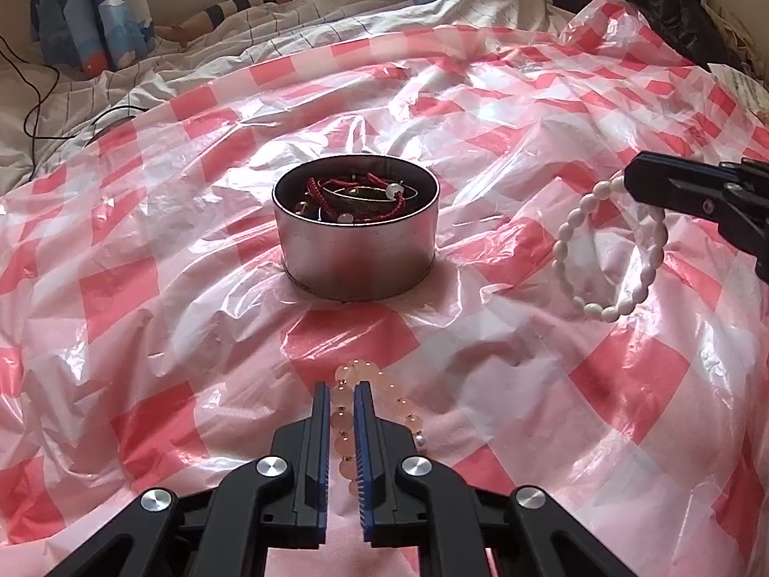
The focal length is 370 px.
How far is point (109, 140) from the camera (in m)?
0.402
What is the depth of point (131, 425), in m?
0.170
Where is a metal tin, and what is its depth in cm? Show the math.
Pixel: (370, 261)
Edge pixels: (278, 228), (436, 228)
Apparent size = 436 − 278 = 158 px
Real size ≈ 8.6 cm
Distance = focal length × real size / apparent size = 370 × 8.6 / 158 = 20.1 cm
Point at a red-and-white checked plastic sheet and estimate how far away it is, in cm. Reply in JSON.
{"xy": [81, 340], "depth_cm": 18.4}
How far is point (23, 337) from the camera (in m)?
0.183
